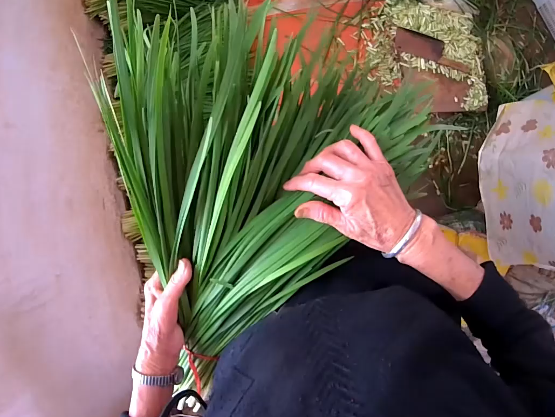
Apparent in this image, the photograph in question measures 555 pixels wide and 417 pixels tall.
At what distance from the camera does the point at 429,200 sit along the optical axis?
1.24m

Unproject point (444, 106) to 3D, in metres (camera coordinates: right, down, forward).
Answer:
(0.616, -0.374, 1.061)

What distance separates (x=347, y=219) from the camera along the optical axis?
32.7cm

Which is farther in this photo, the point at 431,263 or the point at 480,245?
the point at 480,245

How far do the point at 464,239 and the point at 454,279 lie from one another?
79.4 cm

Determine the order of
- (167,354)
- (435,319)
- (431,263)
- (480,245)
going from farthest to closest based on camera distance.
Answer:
(480,245), (167,354), (431,263), (435,319)

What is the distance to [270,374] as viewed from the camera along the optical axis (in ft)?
0.76

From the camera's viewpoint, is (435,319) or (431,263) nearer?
(435,319)

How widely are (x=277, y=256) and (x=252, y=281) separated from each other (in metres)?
0.04

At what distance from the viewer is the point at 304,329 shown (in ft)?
0.90

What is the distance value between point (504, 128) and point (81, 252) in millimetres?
1359

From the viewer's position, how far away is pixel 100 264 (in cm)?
99.5

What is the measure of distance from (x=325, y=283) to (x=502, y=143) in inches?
30.09

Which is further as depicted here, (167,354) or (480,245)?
(480,245)

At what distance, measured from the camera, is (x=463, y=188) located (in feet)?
4.04

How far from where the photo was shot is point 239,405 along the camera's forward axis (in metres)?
0.21

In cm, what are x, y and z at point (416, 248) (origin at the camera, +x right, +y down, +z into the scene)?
(14.1, 3.9, 31.3)

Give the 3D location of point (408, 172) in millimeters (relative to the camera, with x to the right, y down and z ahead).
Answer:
(160, -44, 379)

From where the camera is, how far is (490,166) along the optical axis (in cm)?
80.9

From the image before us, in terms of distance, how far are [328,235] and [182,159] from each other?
174mm

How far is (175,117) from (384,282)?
294mm

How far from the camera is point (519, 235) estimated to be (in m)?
0.78

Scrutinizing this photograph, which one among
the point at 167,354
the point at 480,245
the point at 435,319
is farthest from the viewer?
the point at 480,245
